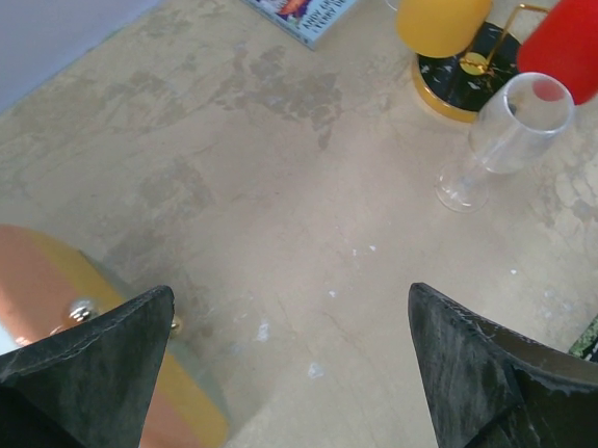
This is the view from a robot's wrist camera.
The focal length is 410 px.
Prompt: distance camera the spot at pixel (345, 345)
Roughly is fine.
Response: 439 mm

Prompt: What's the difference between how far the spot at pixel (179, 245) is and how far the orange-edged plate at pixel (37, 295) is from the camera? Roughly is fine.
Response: 242 mm

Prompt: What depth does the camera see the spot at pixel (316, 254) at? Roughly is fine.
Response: 472 mm

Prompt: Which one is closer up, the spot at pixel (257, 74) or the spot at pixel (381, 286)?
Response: the spot at pixel (381, 286)

